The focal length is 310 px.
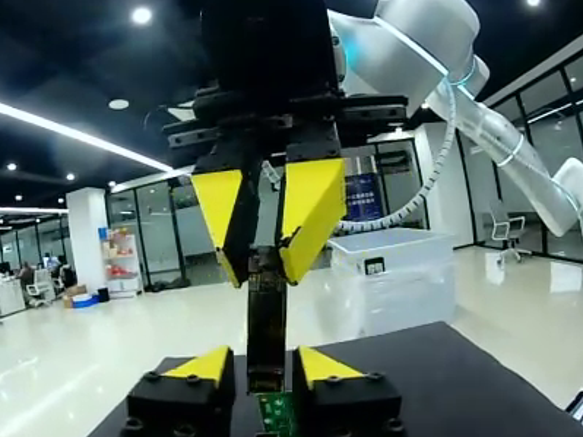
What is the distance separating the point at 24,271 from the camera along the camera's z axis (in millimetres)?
4432

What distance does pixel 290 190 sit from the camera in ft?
0.334

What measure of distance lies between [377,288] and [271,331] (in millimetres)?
2362

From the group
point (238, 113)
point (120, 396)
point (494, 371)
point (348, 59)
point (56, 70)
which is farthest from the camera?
point (56, 70)

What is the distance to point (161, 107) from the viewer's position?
3.144m

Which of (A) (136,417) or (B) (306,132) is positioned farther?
(B) (306,132)

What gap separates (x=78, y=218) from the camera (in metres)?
5.175

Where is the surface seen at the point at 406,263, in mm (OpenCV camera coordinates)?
(925, 352, 2321)

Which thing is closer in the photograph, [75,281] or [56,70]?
[56,70]

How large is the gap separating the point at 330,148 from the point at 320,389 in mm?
84

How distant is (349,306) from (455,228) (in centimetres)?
375.3

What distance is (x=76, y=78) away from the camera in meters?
2.211

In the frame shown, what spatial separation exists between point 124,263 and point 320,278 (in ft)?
12.867

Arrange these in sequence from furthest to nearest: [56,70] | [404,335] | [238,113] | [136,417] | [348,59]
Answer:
[56,70] > [404,335] > [348,59] > [238,113] > [136,417]

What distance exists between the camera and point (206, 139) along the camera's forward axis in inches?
6.54

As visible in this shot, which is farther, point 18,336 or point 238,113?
point 18,336

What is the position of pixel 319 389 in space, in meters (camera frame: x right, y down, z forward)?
(0.008, 0.046, 0.075)

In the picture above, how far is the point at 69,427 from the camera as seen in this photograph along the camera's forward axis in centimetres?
125.5

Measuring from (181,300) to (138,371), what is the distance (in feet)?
8.818

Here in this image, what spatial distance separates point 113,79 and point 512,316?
14.438ft

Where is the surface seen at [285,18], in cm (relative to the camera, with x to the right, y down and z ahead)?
(-0.1, -10.3, 13.4)

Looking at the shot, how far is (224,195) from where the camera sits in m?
0.109

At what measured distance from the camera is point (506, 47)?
8.581 feet
